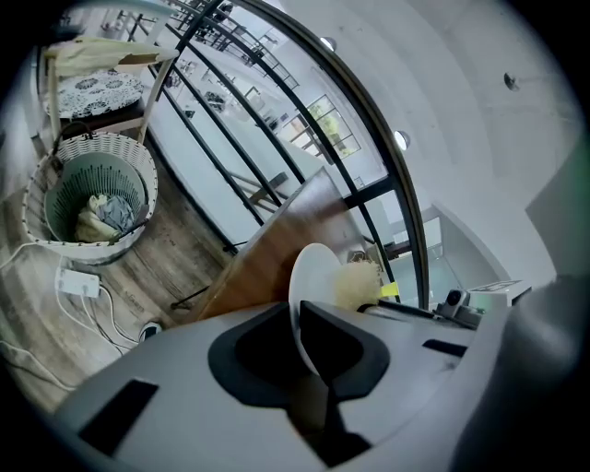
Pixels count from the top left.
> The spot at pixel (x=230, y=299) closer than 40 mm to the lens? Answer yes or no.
No.
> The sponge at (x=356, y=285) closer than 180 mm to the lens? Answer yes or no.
Yes.
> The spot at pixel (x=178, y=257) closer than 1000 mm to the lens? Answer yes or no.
Yes.
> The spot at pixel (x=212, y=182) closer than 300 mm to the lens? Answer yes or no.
No.
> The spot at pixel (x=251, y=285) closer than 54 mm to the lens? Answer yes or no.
No.
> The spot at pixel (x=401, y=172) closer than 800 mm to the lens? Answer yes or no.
Yes.
